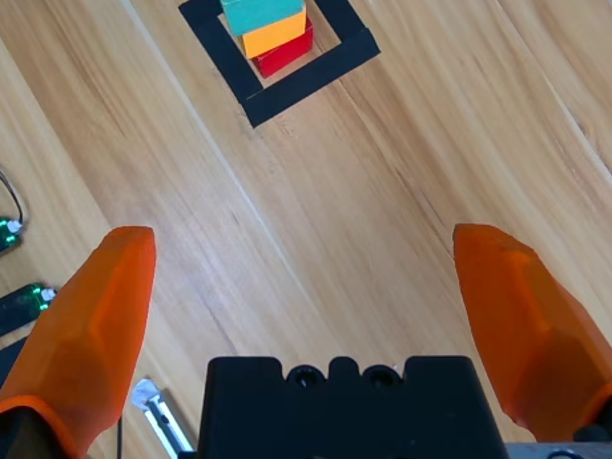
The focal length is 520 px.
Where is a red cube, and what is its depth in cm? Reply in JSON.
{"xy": [274, 60], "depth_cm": 34.0}
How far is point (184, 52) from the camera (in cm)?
36.2
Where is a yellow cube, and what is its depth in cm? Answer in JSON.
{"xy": [277, 33], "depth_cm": 30.3}
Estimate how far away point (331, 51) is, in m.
0.360
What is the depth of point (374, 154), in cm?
35.6
